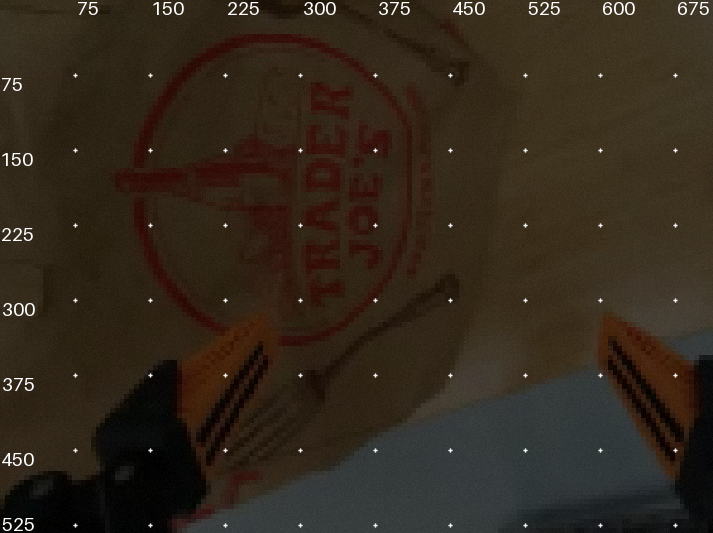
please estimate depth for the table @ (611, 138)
33 centimetres

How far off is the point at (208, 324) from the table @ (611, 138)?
35 centimetres

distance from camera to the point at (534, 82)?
36 centimetres

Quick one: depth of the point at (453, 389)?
38 centimetres

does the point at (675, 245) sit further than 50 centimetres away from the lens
no

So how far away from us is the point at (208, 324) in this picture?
23 centimetres

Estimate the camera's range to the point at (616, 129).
32 centimetres

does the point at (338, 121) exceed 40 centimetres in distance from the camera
no

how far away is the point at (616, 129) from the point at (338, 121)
26 centimetres

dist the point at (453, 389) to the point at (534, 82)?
31 centimetres

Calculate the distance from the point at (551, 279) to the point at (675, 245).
11 centimetres

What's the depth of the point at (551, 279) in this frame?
34 centimetres

